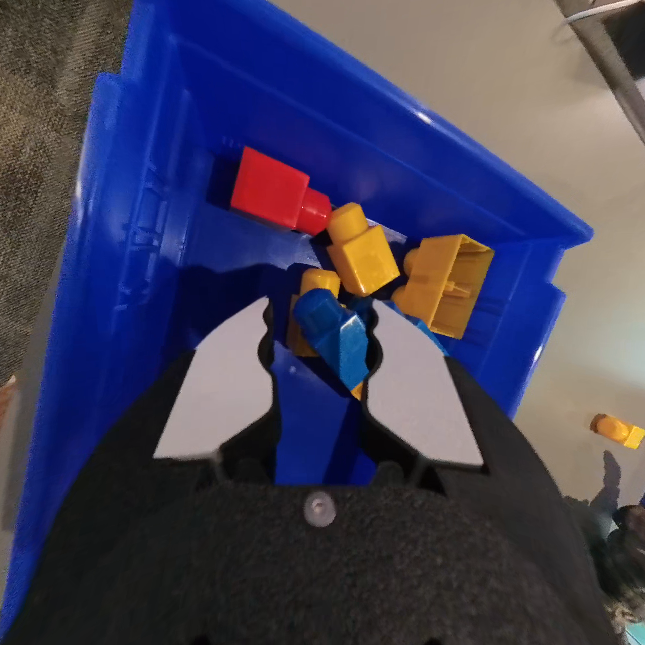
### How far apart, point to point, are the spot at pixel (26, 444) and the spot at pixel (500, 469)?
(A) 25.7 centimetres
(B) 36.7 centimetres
(A)

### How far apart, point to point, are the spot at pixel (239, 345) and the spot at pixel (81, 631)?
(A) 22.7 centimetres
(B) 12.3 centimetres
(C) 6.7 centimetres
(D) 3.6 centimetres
(C)

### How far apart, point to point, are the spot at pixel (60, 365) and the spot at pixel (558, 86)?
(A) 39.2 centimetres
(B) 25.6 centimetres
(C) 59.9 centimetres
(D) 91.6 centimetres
(A)

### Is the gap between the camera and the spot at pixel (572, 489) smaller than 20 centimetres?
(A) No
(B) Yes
(A)

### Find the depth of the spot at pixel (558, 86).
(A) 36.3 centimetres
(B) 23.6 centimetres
(B)

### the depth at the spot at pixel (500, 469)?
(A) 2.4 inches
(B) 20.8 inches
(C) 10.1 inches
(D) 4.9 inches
(A)

